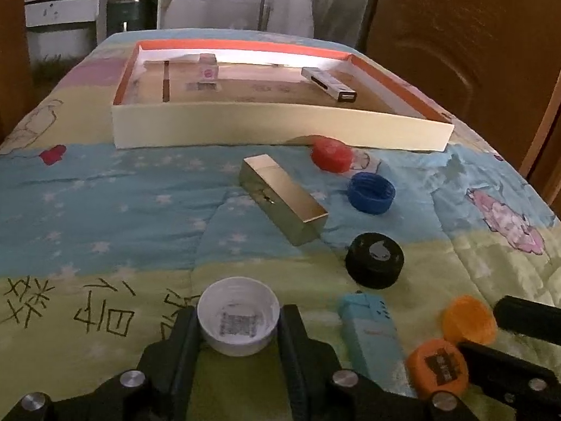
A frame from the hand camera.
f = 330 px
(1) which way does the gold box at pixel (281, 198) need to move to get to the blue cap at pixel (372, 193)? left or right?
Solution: Right
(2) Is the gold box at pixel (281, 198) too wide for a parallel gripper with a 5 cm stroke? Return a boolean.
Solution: False
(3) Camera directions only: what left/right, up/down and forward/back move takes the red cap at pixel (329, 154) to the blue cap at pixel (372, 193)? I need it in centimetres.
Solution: Right by 2.2 cm, down by 3.0 cm and back by 2.3 cm
